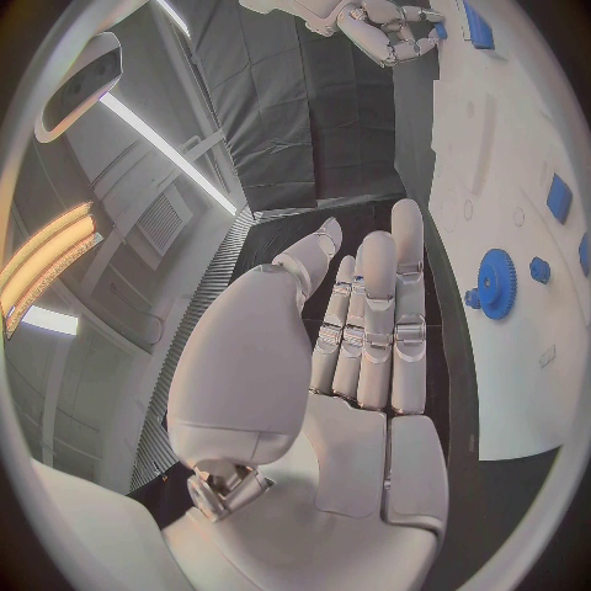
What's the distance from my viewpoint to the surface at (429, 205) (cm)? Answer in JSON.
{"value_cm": 28.4}

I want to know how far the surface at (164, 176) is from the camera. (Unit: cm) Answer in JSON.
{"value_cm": 127.3}

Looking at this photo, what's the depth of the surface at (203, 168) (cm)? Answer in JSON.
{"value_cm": 192.0}

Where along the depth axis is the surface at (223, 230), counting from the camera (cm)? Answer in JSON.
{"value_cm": 183.4}

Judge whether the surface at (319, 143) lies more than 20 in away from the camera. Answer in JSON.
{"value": true}

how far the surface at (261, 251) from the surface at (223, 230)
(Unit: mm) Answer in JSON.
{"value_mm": 922}

